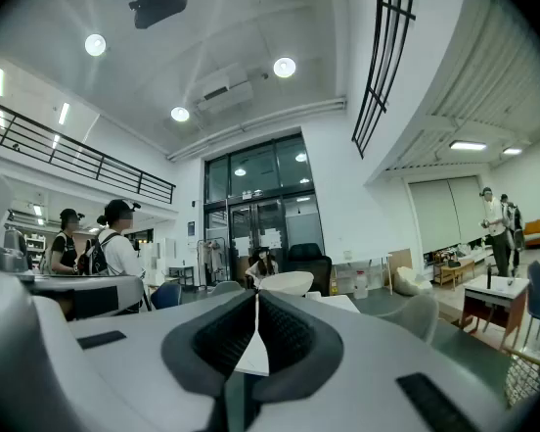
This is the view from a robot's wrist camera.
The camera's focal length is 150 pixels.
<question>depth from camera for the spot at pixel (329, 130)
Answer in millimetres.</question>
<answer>3558 millimetres.</answer>
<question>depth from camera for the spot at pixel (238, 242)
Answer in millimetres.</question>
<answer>3988 millimetres.</answer>
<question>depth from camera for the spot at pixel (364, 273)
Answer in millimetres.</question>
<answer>2350 millimetres.</answer>
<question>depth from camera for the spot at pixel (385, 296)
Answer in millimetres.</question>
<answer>2105 millimetres.</answer>
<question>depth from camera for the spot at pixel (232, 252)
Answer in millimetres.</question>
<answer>3979 millimetres.</answer>
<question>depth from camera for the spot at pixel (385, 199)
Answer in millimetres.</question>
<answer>2886 millimetres.</answer>
